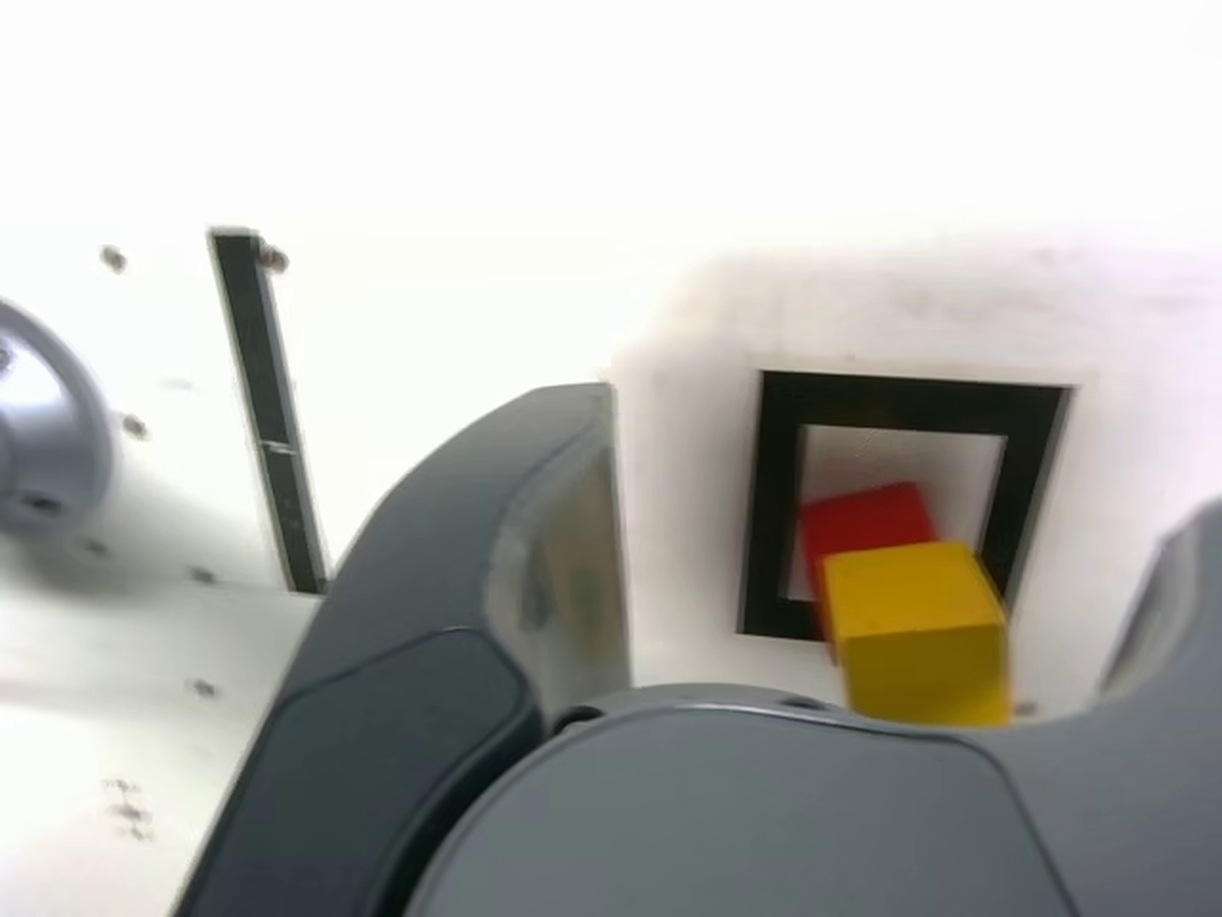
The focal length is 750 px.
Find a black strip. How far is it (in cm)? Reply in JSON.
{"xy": [235, 247], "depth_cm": 25.7}
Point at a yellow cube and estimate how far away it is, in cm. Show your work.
Pixel: (919, 621)
Opposite edges: (837, 642), (1004, 631)
Span in pixels = √((1004 − 837)² + (642 − 631)²) = 167 px
Actual span ≈ 4.1 cm
Depth = focal length × actual span ÷ span in pixels = 750 × 4.1 ÷ 167 = 18.4 cm
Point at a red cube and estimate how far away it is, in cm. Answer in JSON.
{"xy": [884, 516], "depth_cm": 24.1}
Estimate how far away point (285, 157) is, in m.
0.242
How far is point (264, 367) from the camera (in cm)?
27.5
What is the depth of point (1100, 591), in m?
0.258
